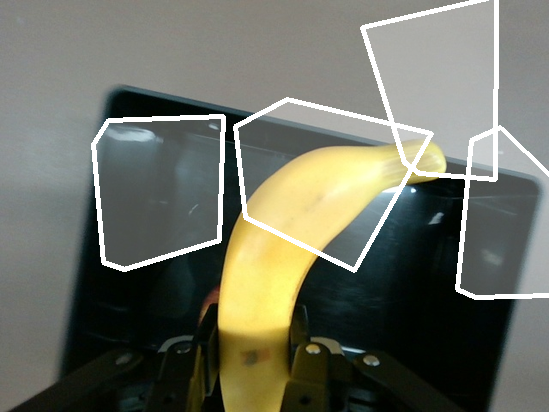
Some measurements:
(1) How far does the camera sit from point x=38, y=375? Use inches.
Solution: The distance from the camera to point x=38, y=375 is 13.0 inches.
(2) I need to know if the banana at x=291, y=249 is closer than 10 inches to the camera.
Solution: yes
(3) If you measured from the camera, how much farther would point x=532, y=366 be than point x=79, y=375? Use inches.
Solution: From the viewpoint, point x=532, y=366 is farther than point x=79, y=375 by approximately 10.0 inches.
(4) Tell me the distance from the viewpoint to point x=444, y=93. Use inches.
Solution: The depth of point x=444, y=93 is 13.1 inches.
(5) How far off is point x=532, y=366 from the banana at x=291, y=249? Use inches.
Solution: The straight-line distance between the banana at x=291, y=249 and point x=532, y=366 is 15.0 inches.
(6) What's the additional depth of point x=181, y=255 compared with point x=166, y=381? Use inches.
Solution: The extra depth of point x=181, y=255 over point x=166, y=381 is 9.3 inches.
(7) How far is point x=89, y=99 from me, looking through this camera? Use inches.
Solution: The distance between the camera and point x=89, y=99 comes out to 12.5 inches.
